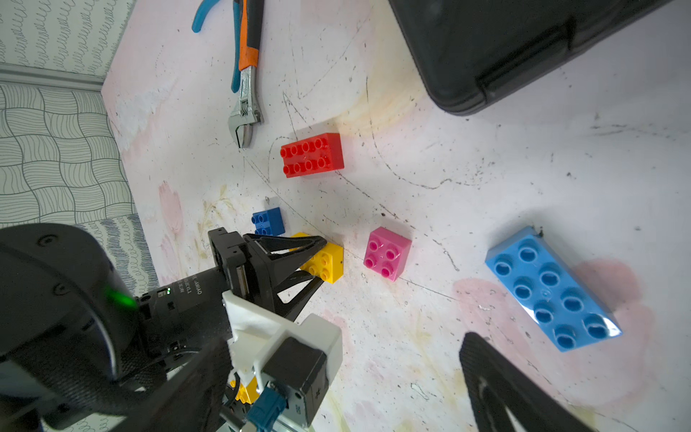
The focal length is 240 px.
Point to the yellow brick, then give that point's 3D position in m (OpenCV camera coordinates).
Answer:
[333, 257], at (-0.009, 0.043, 0.243)

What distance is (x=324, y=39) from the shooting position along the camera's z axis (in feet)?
0.720

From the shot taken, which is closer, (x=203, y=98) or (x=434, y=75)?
(x=434, y=75)

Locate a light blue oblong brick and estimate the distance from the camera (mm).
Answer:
(552, 287), 142 mm

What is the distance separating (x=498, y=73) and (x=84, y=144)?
914mm

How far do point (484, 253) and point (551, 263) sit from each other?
41mm

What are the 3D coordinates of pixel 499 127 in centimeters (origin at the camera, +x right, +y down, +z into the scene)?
(10.2, -5.1, 15.7)

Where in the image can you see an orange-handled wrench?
(244,75)

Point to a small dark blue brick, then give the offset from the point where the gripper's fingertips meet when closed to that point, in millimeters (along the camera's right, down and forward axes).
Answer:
(269, 221), offset (-89, -40, 198)

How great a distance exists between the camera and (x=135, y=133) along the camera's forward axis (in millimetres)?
552

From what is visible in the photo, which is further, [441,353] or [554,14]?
[441,353]

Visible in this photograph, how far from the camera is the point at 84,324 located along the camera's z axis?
0.117m

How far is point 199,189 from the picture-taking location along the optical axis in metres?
0.423

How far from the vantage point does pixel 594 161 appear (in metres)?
0.135

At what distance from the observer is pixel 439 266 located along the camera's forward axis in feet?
0.655

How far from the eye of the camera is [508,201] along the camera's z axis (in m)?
0.163

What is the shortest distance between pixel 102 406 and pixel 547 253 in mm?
274

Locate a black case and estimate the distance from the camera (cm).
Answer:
(505, 45), 9.8 cm

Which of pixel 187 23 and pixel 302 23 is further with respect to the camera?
pixel 187 23

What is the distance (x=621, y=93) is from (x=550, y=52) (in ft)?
0.212

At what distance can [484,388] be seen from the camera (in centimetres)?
8.1

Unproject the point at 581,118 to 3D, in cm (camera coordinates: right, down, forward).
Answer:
(13.3, -4.8, 13.5)

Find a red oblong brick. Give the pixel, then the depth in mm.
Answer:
[312, 154], 232 mm
